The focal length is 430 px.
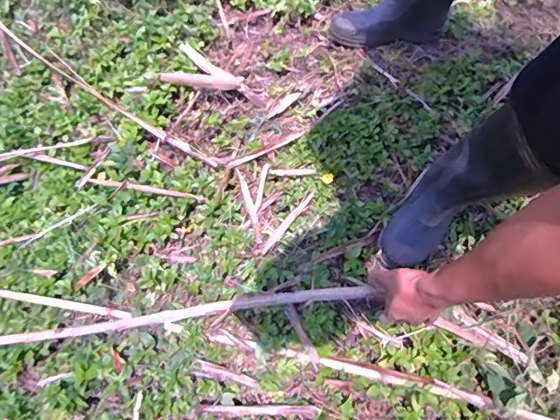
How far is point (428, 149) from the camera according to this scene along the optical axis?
0.87 meters

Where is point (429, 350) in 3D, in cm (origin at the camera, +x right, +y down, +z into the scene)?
(25.9, 24.2, 74.5)

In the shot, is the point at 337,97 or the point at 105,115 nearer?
the point at 337,97

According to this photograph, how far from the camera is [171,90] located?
100.5cm

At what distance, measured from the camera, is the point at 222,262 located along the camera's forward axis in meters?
0.75

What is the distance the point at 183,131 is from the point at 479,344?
2.385ft

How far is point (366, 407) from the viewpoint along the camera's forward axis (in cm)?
71.2

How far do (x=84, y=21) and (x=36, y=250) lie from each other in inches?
25.05

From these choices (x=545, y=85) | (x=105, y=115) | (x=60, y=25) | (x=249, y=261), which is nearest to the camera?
(x=545, y=85)

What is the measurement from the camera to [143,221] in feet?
2.70

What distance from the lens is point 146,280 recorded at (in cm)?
75.1

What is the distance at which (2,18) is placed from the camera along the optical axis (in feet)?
3.88

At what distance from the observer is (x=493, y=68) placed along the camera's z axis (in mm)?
971

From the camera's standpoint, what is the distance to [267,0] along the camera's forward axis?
43.87 inches

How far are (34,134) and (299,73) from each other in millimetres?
645

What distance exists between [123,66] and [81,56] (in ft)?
0.46

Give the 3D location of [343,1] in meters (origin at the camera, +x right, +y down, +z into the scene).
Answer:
(0.165, -0.539, 1.116)

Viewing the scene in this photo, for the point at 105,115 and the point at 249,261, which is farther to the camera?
the point at 105,115

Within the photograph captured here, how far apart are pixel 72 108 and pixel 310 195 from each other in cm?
65.9

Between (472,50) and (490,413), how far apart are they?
773 mm

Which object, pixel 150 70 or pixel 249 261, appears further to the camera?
pixel 150 70

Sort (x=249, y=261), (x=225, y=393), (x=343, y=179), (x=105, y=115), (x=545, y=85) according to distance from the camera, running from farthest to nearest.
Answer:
1. (x=105, y=115)
2. (x=343, y=179)
3. (x=249, y=261)
4. (x=225, y=393)
5. (x=545, y=85)

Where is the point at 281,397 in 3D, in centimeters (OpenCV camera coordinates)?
(0.2, 30.0, 69.0)
